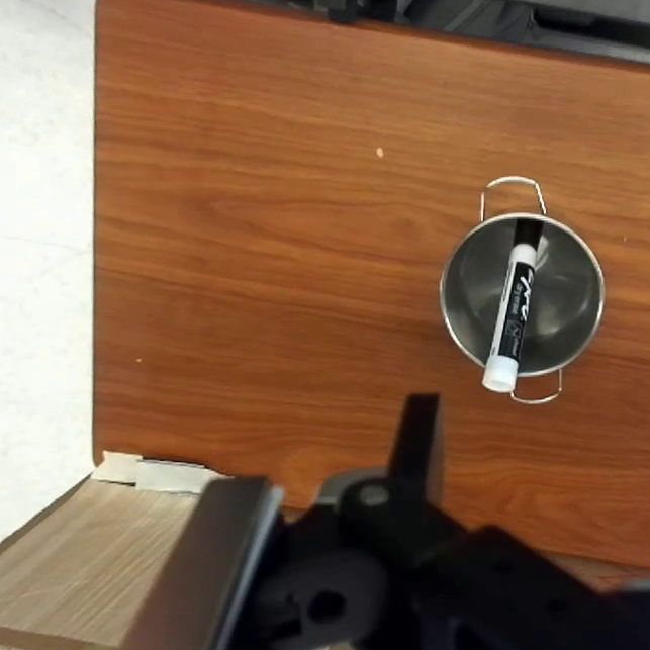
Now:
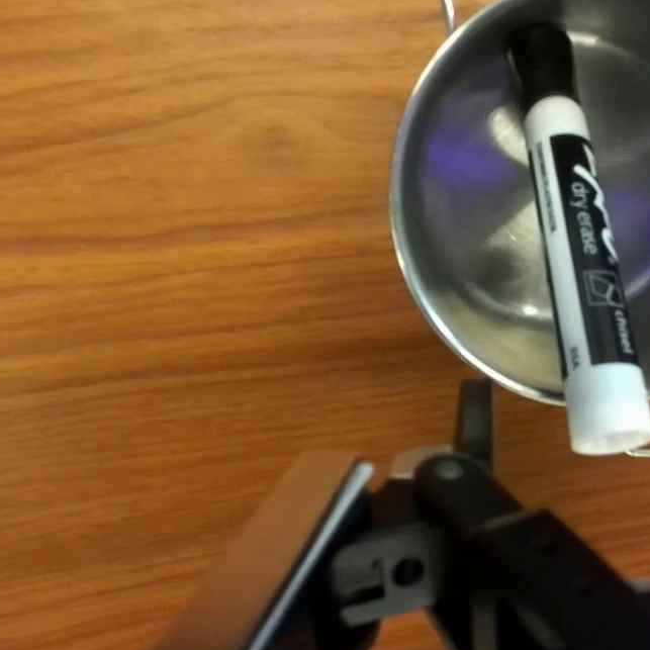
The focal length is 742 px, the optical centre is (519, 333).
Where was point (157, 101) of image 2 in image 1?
[363, 197]
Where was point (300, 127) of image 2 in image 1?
[420, 222]
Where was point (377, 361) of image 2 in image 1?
[424, 332]
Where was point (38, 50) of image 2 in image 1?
[323, 165]
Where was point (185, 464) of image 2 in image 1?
[326, 354]
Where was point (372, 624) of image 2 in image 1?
on the gripper
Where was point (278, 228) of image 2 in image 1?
[398, 262]
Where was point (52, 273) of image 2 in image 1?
[298, 255]
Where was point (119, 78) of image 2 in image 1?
[351, 184]
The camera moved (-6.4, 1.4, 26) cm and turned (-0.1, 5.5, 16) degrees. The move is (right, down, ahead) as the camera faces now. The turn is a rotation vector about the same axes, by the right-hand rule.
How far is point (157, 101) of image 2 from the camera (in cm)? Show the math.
In image 1: (363, 197)
Lens distortion: small
With the camera's turn undone = (363, 197) rotated by (0.1, -5.5, -16) degrees = (255, 252)
Parallax in y = 252 - 101 = 151 px
Pixels from centre = 252 - 333 = -81 px
Depth = (focal length * move down - pixels from centre * move ahead) / parallax = (742 * 1.4 - (-81) * 26) / 151 = (1038.8 - (-2106)) / 151 = 3144.8 / 151 = 20.8 cm
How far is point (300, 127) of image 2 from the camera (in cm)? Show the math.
In image 1: (420, 222)
Lens distortion: small
With the camera's turn undone = (420, 222) rotated by (0.1, -5.5, -16) degrees = (319, 261)
Parallax in y = 261 - 127 = 134 px
Pixels from centre = 261 - 333 = -72 px
Depth = (focal length * move down - pixels from centre * move ahead) / parallax = (742 * 1.4 - (-72) * 26) / 134 = (1038.8 - (-1872)) / 134 = 2910.8 / 134 = 21.7 cm
